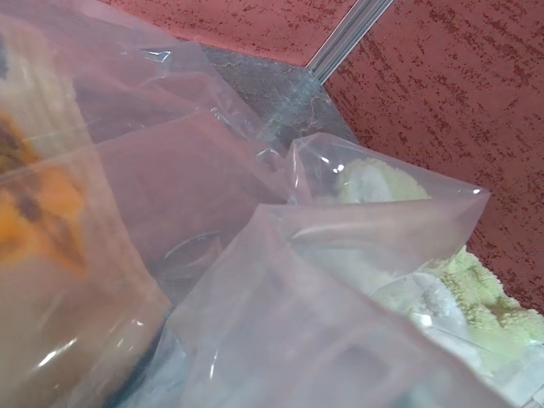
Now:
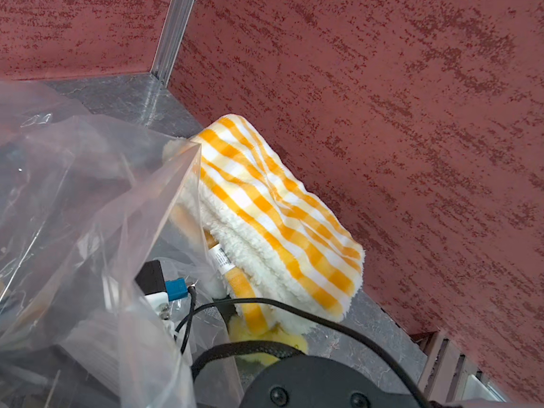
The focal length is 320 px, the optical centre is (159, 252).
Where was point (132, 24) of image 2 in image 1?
[314, 3]
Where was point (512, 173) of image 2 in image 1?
out of view
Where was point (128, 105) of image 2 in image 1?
[283, 99]
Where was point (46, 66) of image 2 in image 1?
[201, 27]
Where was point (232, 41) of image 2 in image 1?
[442, 54]
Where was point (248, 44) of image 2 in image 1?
[470, 62]
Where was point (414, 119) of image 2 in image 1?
out of view
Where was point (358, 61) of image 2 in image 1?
out of view
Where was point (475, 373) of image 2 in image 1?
out of view
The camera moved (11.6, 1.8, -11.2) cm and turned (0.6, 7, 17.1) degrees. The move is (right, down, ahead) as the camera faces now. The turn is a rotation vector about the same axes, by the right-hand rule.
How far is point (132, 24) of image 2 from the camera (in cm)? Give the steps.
Same point in image 1: (314, 3)
Lens distortion: small, but non-square pixels can throw off triangulation
Depth by eye ≈ 62.7 cm
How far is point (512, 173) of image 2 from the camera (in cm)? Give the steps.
Same point in image 1: out of view, so can't triangulate
Depth by eye ≈ 40.9 cm
